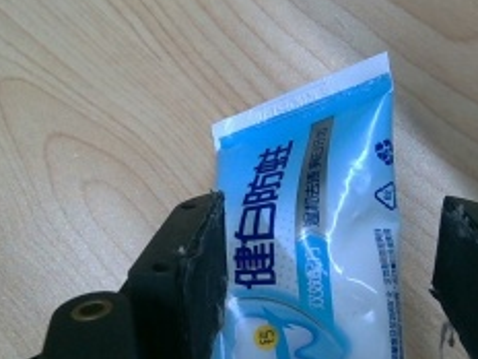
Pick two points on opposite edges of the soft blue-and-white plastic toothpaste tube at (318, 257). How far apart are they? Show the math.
Actual span ≈ 3.9 cm
Opposite edges: (229, 257), (396, 257)
Span in pixels = 396 - 229 = 167 px
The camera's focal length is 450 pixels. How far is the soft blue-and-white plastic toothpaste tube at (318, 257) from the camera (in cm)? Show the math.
Distance from the camera = focal length * actual span / span in pixels = 450 * 3.9 / 167 = 10.5 cm
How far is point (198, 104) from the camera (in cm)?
14.4
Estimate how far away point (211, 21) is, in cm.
15.1
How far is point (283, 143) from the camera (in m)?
0.124
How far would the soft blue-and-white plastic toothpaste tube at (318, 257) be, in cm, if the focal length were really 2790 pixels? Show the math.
Distance from the camera = focal length * actual span / span in pixels = 2790 * 3.9 / 167 = 65.2 cm
